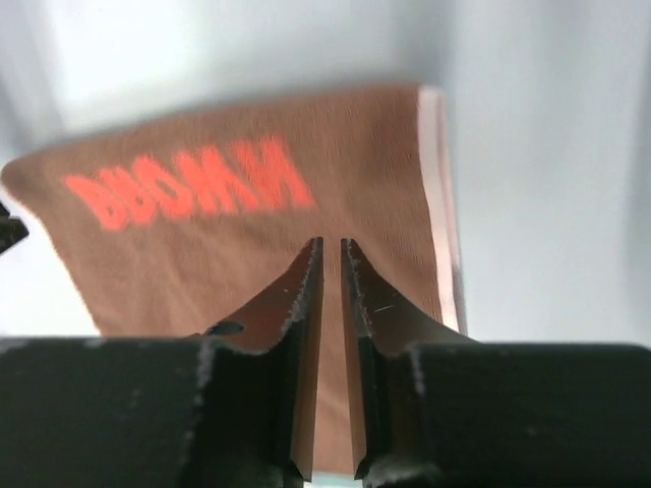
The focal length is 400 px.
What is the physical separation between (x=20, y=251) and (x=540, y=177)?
12.81 inches

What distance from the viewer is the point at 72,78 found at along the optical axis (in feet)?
0.69

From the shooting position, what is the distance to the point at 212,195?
0.20 m

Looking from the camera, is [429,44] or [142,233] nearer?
[429,44]

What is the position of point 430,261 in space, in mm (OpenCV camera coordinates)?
(46, 7, 181)

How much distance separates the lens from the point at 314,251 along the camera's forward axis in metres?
0.13

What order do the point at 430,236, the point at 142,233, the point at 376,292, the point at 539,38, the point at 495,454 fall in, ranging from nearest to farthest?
the point at 495,454 → the point at 376,292 → the point at 539,38 → the point at 430,236 → the point at 142,233

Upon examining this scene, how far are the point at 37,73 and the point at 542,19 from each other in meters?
0.25

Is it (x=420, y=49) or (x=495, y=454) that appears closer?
(x=495, y=454)

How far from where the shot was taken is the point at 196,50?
0.18 metres

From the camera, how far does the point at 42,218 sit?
25.1 centimetres

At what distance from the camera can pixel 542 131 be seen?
0.496 ft

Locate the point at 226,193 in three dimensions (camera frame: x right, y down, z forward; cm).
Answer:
(-5.2, -2.6, 19.8)

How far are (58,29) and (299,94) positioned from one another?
13.7 cm

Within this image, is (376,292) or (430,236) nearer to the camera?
(376,292)

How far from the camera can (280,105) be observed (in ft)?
0.56

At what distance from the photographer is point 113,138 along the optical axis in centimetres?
20.5

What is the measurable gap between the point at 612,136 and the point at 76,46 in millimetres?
250

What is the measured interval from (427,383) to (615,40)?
15.7 cm

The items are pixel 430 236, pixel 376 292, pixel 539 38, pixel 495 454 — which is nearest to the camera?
pixel 495 454

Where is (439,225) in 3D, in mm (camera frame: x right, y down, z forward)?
(48, -9, 174)

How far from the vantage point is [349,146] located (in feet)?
0.55

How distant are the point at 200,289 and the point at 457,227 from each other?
149 mm
